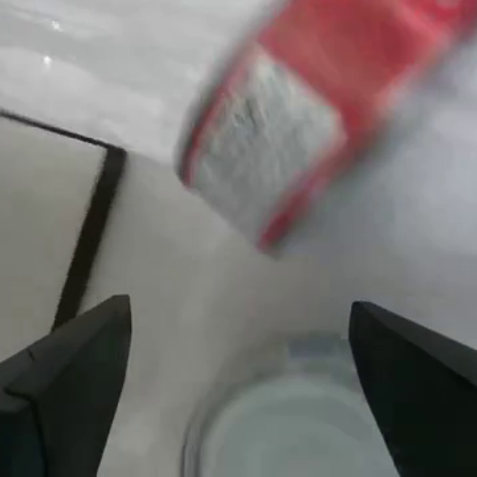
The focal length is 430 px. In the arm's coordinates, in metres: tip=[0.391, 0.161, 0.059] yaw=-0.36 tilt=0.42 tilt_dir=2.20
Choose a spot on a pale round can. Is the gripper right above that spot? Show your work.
Pale round can: pixel (296, 424)
Going straight down, the gripper lands at: (288, 269)
Error right in the image ≈ 0.009 m
Error up in the image ≈ -0.044 m
Image right, in the arm's axes = (cos(yaw), sin(yaw)) = (cos(-0.36), sin(-0.36)) = (0.936, -0.352)
Image up, in the arm's axes = (-sin(yaw), cos(yaw)) = (0.352, 0.936)
Move = error right × image right + error up × image up = 0.009 × (0.936, -0.352) + (-0.044) × (0.352, 0.936) = (-0.007, -0.044) m
New position = tip + move = (0.391, 0.161) + (-0.007, -0.044) = (0.384, 0.117) m
Length of the move = √((-0.007)² + (-0.044)²) = 0.045 m
Lined up (within 0.02 m)? 0.045 ≥ 0.02, so no
